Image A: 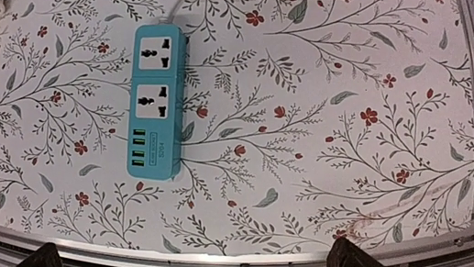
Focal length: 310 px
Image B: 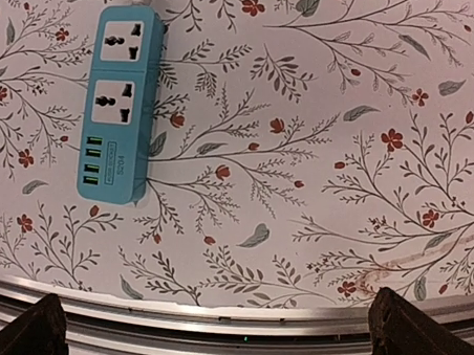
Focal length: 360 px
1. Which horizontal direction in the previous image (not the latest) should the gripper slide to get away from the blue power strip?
Right.
